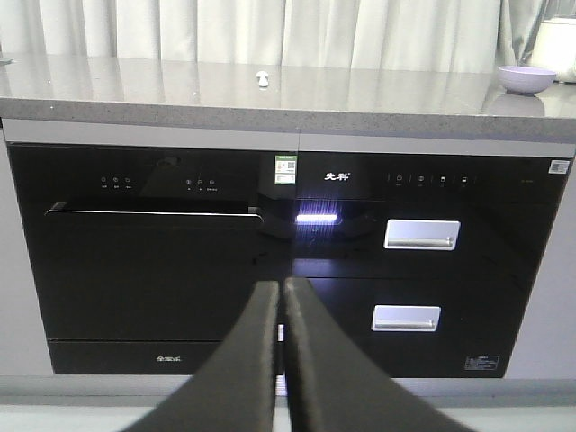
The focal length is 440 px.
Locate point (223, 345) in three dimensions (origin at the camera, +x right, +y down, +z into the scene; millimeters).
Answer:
(-10, 27, 84)

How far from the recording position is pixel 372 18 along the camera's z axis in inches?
55.51

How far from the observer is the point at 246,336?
3.52 inches

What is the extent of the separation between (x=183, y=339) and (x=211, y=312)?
11.1cm

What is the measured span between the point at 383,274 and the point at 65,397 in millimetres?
893

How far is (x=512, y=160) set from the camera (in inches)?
37.67

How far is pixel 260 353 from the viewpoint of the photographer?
0.08 m

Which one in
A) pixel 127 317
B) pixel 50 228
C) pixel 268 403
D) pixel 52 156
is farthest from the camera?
pixel 127 317

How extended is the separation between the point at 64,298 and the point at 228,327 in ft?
1.26

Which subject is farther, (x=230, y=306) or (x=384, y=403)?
(x=230, y=306)

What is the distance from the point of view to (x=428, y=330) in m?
1.14

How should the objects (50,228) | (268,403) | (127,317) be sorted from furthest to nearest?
(127,317) → (50,228) → (268,403)

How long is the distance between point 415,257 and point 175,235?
549 mm

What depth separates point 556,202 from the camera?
1.00m

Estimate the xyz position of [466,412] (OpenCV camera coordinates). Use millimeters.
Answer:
(517, 584, 1247)

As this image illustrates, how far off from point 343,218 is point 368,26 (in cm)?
73.0

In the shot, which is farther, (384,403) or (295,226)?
(295,226)

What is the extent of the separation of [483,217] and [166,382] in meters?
0.86

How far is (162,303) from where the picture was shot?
107.4 centimetres

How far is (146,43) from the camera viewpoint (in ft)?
4.72

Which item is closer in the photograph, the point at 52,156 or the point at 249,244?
the point at 52,156

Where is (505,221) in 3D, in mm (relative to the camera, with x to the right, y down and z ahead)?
(509, 51, 1017)

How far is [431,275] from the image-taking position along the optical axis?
42.30 inches
